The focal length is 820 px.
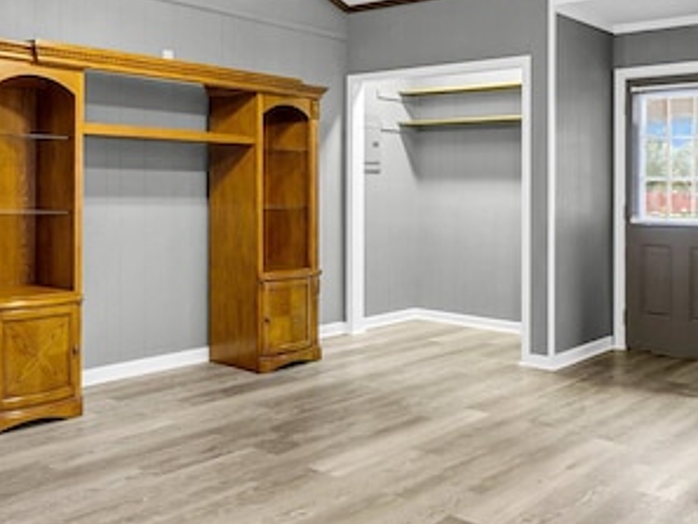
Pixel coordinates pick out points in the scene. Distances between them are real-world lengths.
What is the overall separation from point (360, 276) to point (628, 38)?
9.28ft

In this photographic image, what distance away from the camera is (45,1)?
4697 mm

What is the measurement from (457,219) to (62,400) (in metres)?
4.01

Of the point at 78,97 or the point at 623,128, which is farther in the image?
the point at 623,128

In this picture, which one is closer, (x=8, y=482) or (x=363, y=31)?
(x=8, y=482)

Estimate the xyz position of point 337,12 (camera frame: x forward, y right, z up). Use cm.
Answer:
(659, -10, 206)

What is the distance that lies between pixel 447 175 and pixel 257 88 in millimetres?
2555

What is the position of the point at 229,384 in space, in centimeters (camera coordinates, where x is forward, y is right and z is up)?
(525, -76, -76)

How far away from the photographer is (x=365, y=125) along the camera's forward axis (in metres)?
7.03

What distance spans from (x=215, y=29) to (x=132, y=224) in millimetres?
1507

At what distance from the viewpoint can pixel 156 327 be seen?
550cm

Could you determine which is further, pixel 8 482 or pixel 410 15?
pixel 410 15

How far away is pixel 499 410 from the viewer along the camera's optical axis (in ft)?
15.6

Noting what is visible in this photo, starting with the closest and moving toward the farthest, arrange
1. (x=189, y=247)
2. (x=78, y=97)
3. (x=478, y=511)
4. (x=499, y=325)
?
(x=478, y=511) → (x=78, y=97) → (x=189, y=247) → (x=499, y=325)

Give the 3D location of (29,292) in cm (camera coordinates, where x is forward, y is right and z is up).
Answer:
(444, -174, -16)

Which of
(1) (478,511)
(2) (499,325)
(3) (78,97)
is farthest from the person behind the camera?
(2) (499,325)

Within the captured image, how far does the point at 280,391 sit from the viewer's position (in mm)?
5086

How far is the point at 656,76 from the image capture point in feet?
20.2

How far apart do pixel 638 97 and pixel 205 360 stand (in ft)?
12.5

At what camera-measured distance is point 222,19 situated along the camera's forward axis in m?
5.68

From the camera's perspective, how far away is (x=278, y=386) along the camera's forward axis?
520cm

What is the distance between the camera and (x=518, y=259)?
696 cm

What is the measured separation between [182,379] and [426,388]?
1559mm
